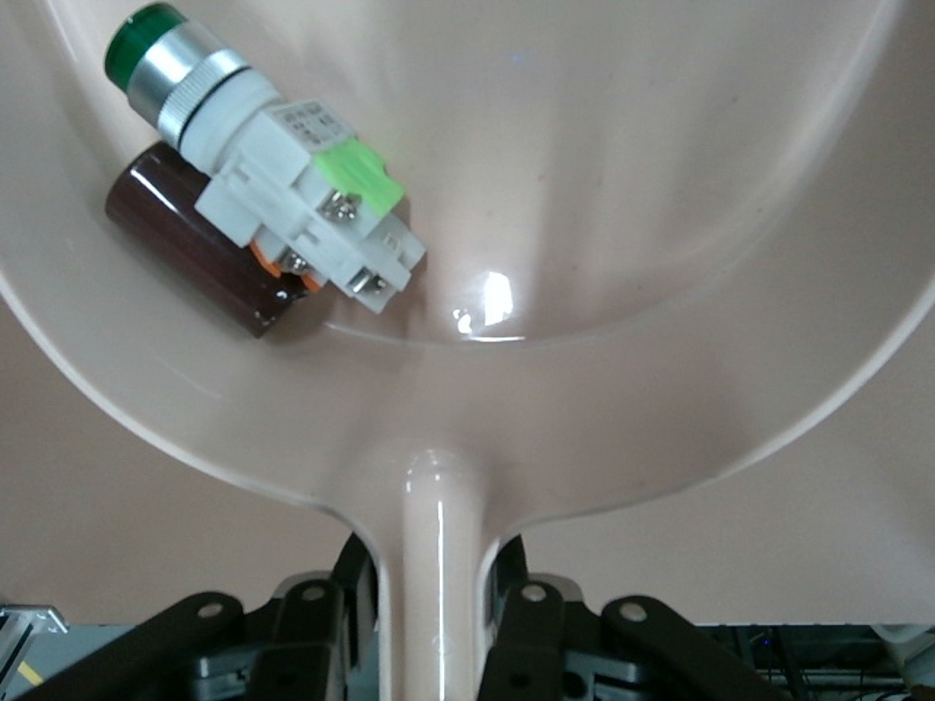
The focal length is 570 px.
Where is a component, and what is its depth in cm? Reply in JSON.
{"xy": [300, 193], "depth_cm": 14.5}
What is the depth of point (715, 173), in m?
0.156
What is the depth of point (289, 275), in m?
0.162
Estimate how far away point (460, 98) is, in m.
0.151
